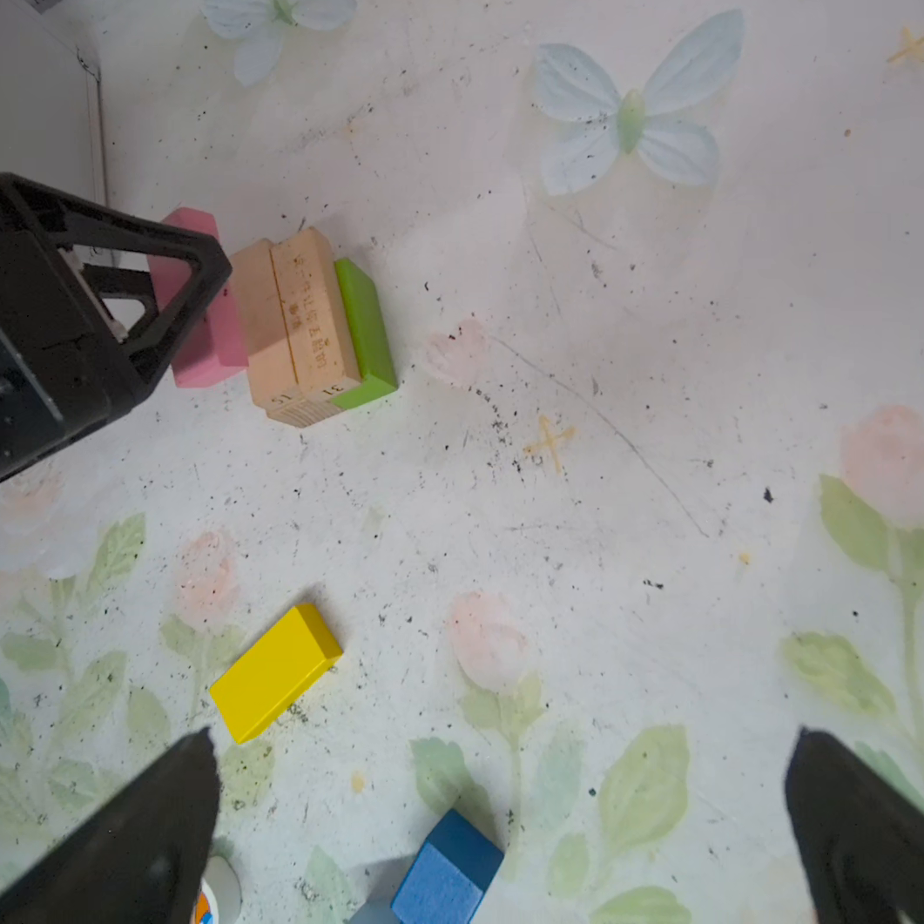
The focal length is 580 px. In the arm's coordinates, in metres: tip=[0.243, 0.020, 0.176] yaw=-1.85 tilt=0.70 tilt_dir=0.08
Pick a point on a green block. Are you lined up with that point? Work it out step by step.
Green block: pixel (360, 294)
Going straight down, the gripper lands at: (611, 628)
Error right in the picture ≈ -0.116 m
Error up in the picture ≈ 0.149 m
Picture right, in the arm's axes = (cos(yaw), sin(yaw)) = (cos(-1.85), sin(-1.85)) = (-0.276, -0.961)
Picture up, in the arm's axes = (-sin(yaw), cos(yaw)) = (0.961, -0.276)
Move = error right × picture right + error up × picture up = -0.116 × (-0.276, -0.961) + 0.149 × (0.961, -0.276) = (0.175, 0.070) m
Target = tip + move = (0.243, 0.020) + (0.175, 0.070) = (0.418, 0.090) m
Distance to move = √(0.175² + 0.070²) = 0.188 m
Lined up (within 0.02 m)? 0.188 ≥ 0.02, so no
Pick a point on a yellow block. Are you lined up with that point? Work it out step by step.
Yellow block: pixel (296, 650)
Going straight down, the gripper lands at: (611, 628)
Error right in the picture ≈ -0.144 m
Error up in the picture ≈ -0.011 m
Picture right, in the arm's axes = (cos(yaw), sin(yaw)) = (cos(-1.85), sin(-1.85)) = (-0.276, -0.961)
Picture up, in the arm's axes = (-sin(yaw), cos(yaw)) = (0.961, -0.276)
Move = error right × picture right + error up × picture up = -0.144 × (-0.276, -0.961) + (-0.011) × (0.961, -0.276) = (0.029, 0.141) m
Target = tip + move = (0.243, 0.020) + (0.029, 0.141) = (0.272, 0.161) m
Distance to move = √(0.029² + 0.141²) = 0.144 m
Lined up (within 0.02 m)? 0.144 ≥ 0.02, so no
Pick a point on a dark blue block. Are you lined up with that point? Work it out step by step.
Dark blue block: pixel (441, 893)
Going straight down, the gripper lands at: (611, 628)
Error right in the picture ≈ -0.065 m
Error up in the picture ≈ -0.090 m
Picture right, in the arm's axes = (cos(yaw), sin(yaw)) = (cos(-1.85), sin(-1.85)) = (-0.276, -0.961)
Picture up, in the arm's axes = (-sin(yaw), cos(yaw)) = (0.961, -0.276)
Move = error right × picture right + error up × picture up = -0.065 × (-0.276, -0.961) + (-0.090) × (0.961, -0.276) = (-0.069, 0.087) m
Target = tip + move = (0.243, 0.020) + (-0.069, 0.087) = (0.174, 0.107) m
Distance to move = √((-0.069)² + 0.087²) = 0.111 m
Lined up (within 0.02 m)? 0.111 ≥ 0.02, so no
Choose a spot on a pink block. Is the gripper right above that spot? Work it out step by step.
Pink block: pixel (220, 363)
Going straight down, the gripper lands at: (611, 628)
Error right in the picture ≈ -0.145 m
Error up in the picture ≈ 0.102 m
Picture right, in the arm's axes = (cos(yaw), sin(yaw)) = (cos(-1.85), sin(-1.85)) = (-0.276, -0.961)
Picture up, in the arm's axes = (-sin(yaw), cos(yaw)) = (0.961, -0.276)
Move = error right × picture right + error up × picture up = -0.145 × (-0.276, -0.961) + 0.102 × (0.961, -0.276) = (0.138, 0.111) m
Target = tip + move = (0.243, 0.020) + (0.138, 0.111) = (0.381, 0.131) m
Distance to move = √(0.138² + 0.111²) = 0.177 m
Lined up (within 0.02 m)? 0.177 ≥ 0.02, so no
